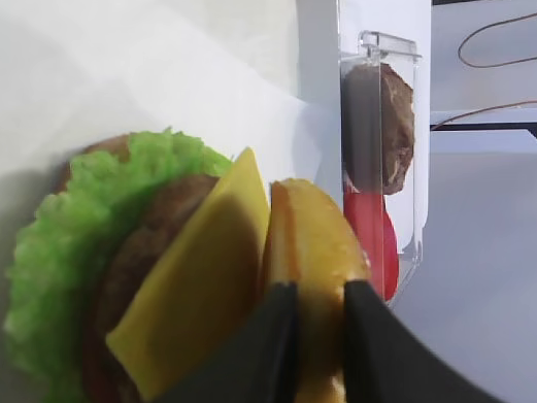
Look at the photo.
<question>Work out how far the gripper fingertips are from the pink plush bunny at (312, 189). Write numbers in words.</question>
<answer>Not in this picture</answer>
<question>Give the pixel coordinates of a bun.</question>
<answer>(313, 239)</answer>
